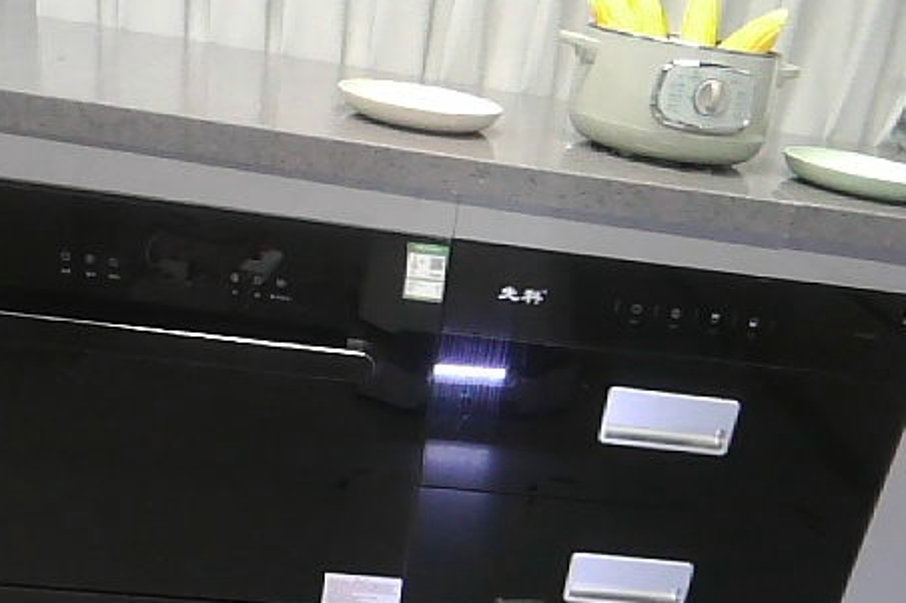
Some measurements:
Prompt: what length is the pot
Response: About 229 mm.

